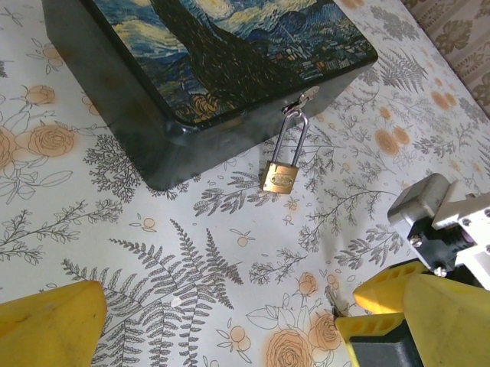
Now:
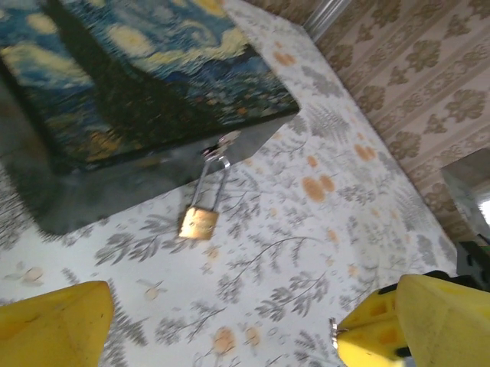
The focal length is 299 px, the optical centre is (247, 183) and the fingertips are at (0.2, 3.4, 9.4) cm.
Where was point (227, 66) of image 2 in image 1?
[302, 18]
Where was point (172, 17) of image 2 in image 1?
out of view
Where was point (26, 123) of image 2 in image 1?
[142, 91]
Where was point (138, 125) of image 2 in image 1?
[230, 87]
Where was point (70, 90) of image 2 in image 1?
[170, 58]
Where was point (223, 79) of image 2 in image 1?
[299, 33]
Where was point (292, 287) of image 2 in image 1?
[368, 238]
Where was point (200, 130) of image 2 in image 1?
[284, 87]
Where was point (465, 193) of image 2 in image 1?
out of view
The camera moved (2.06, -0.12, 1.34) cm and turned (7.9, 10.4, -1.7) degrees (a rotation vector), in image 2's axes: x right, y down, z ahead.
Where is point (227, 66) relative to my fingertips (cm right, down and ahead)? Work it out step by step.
In image 1: (302, 18)
Lens distortion: small
Corrected for the turn = (302, 18) rotated by (-7.9, -10.4, 1.7) degrees = (249, 71)
Shift in x = 249 − 227 = 22 px
Pixels from centre = 249 − 247 = 2 px
Depth = (focal length × move right − pixels from centre × move ahead) / shift = (299 × 2.06 − 2 × 1.34) / 22 = (615.94 − 2.68) / 22 = 613.26 / 22 = 27.9 cm
Right of the camera = (x − centre x) × depth / focal length = (227 − 247) × 27.9 / 299 = -1.9 cm
Down from the camera = (y − centre y) × depth / focal length = (66 − 183) × 27.9 / 299 = -10.9 cm
Offset = (right, down, depth) − fingertips = (-1.9, -10.9, 27.9) − (0.2, 3.4, 9.4) = (-2.1, -14.3, 18.5) cm
Between the fingers? no
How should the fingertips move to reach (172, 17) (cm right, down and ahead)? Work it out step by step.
In image 1: out of view, so can't triangulate
Depth by eye ≈ 25.9 cm
Right of the camera ≈ -6.6 cm
Down from the camera ≈ -14.6 cm
Offset = (right, down, depth) − fingertips = (-6.6, -14.6, 25.9) − (0.2, 3.4, 9.4) = (-6.8, -18.0, 16.5) cm
Between the fingers? no
